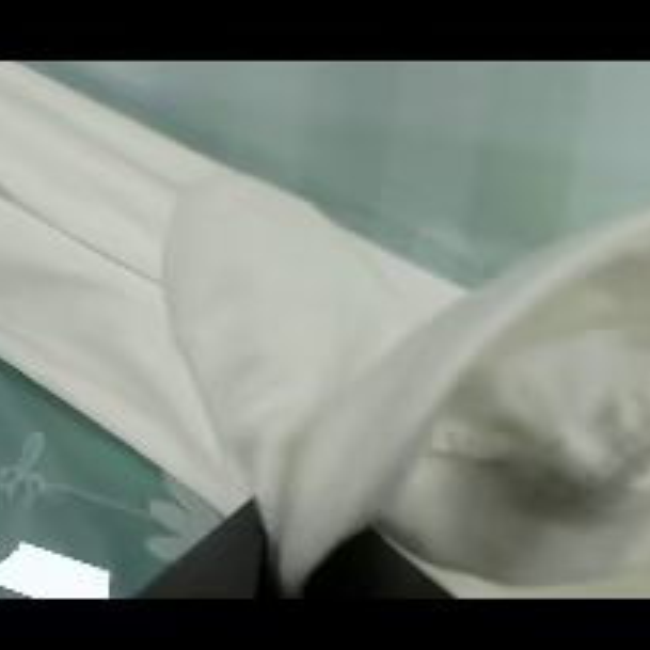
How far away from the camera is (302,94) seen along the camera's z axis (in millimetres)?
353

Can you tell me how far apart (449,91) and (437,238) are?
6.4cm

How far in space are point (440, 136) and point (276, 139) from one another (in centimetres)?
7.7

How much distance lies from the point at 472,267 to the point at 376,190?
57mm

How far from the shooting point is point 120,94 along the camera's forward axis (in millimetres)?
373

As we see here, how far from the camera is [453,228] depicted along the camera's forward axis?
1.120 feet

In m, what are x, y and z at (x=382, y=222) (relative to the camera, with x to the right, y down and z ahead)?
(0.027, -0.048, 0.349)

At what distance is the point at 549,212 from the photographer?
12.98 inches

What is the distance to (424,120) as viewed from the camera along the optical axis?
34.0cm

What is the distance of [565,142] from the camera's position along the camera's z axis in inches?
12.81

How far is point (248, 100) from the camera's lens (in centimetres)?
35.9

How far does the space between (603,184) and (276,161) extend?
0.146m

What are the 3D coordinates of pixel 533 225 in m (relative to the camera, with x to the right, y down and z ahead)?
(0.091, -0.043, 0.332)

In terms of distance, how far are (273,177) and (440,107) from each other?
0.083 m

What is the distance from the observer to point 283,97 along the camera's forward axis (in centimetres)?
35.5

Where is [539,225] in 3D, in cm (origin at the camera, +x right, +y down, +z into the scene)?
(9.4, -4.3, 33.1)

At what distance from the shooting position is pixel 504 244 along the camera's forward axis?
33.6cm

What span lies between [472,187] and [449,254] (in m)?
0.031
